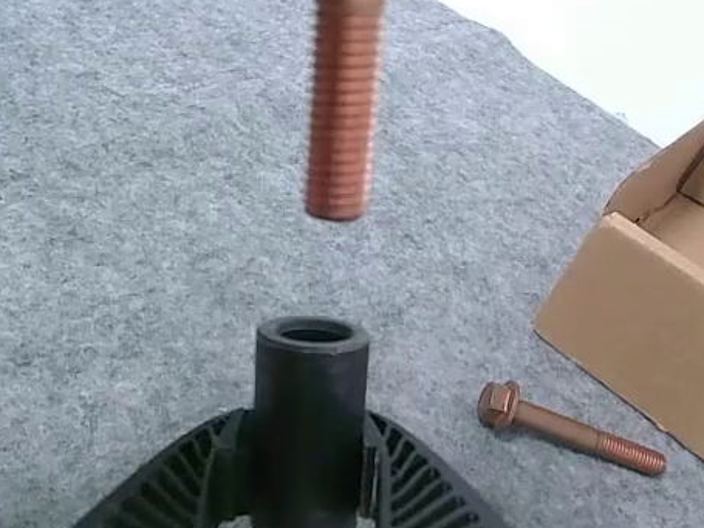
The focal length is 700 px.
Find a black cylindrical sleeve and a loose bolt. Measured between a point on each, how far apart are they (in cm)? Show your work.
Black cylindrical sleeve: at (310, 426), depth ≈ 11.9 cm
Loose bolt: at (570, 429), depth ≈ 26.4 cm
Gap in the image plane ≈ 9.5 cm
Depth gap = 26.4 − 11.9 = 14.5 cm
Straight-line distance = √(gap in the image plane² + depth gap²) = √(9.5² + 14.5²) = 17.3 cm
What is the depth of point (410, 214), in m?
0.346
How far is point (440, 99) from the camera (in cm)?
43.3
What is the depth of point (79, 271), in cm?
26.8
